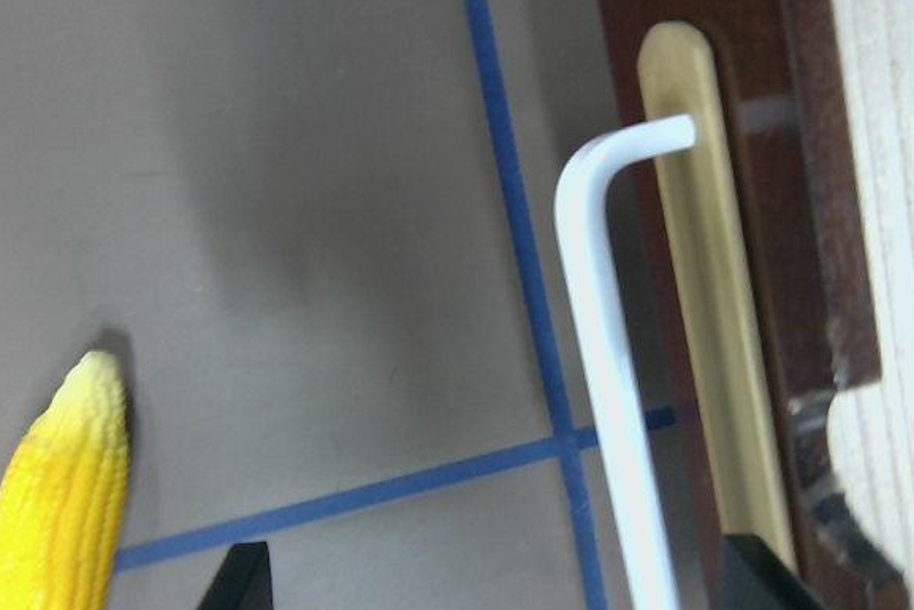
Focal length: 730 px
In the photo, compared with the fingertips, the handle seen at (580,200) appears higher.
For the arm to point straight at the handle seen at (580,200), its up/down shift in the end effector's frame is 7.7 cm up.
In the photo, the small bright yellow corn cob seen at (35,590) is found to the left of the gripper.
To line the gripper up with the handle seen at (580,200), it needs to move 2.2 cm to the right.
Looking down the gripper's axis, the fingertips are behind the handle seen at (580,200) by 1.8 cm.
